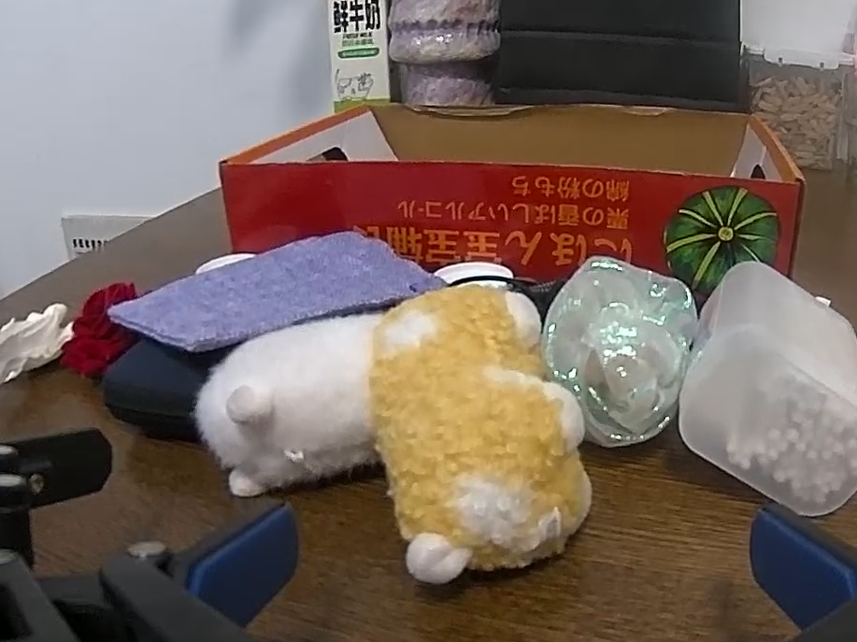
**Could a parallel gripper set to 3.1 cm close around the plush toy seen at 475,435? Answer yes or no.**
No.

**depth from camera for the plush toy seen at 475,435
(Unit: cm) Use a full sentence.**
The distance from the camera to the plush toy seen at 475,435 is 19.0 cm.

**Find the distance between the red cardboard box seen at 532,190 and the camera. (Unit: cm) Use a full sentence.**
The red cardboard box seen at 532,190 has a depth from the camera of 35.3 cm.

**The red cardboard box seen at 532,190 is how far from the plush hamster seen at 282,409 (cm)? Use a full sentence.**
The distance from the plush hamster seen at 282,409 to the red cardboard box seen at 532,190 is 18.7 cm.

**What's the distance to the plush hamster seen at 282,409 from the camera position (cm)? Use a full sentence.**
From where the picture was taken, the plush hamster seen at 282,409 is about 21.9 cm away.

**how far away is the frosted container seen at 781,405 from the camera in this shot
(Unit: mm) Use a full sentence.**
The z-distance from the camera to the frosted container seen at 781,405 is 203 mm.

